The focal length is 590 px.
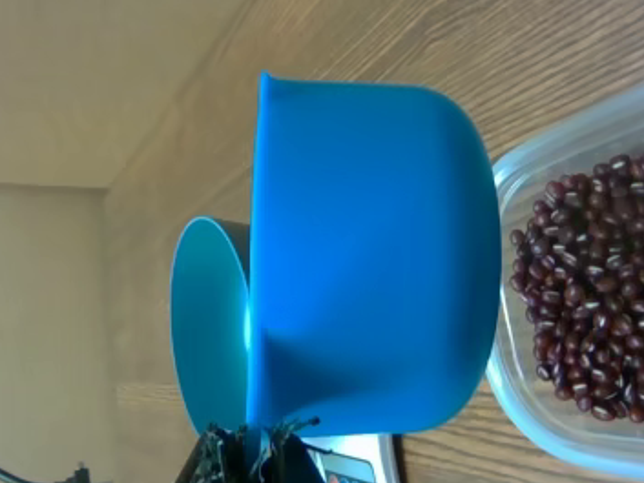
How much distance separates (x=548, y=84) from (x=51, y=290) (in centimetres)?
101.6

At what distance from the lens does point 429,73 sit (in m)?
0.366

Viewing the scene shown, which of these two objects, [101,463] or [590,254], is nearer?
[590,254]

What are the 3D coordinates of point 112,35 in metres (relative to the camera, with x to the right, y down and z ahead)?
(-0.221, -0.217, 0.603)

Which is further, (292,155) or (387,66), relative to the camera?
(387,66)

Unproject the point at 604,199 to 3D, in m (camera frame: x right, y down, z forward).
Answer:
(0.101, -0.015, 0.222)

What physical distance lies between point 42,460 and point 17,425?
82 millimetres

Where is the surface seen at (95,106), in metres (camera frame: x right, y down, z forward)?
(-0.299, -0.178, 0.756)

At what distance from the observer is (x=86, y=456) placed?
3.579 ft

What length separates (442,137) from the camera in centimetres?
10.2

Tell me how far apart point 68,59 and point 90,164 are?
0.354 m

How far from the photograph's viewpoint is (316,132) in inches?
3.85

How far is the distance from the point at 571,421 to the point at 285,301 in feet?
0.568

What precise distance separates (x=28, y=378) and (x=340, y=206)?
112.5 centimetres

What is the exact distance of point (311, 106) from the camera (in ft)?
0.330

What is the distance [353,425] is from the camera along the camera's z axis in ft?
0.332

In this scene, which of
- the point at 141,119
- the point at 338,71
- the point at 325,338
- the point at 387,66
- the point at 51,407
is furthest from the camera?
the point at 51,407

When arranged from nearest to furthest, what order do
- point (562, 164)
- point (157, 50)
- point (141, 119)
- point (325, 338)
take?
1. point (325, 338)
2. point (562, 164)
3. point (157, 50)
4. point (141, 119)

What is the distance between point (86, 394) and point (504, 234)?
105.0 cm

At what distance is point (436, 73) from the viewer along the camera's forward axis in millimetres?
361

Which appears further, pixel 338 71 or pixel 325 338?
pixel 338 71

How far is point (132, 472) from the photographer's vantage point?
1009mm

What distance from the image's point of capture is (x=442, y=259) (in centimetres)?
9.6
